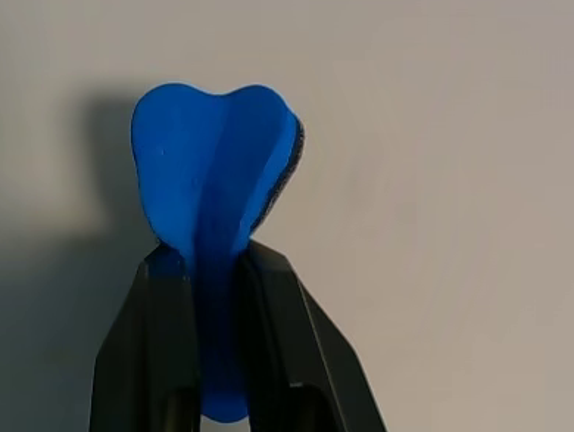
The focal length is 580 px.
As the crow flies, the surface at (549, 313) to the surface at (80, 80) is 0.15 m.
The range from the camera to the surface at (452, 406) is 0.17 m.
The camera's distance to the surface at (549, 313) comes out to 0.19 m.
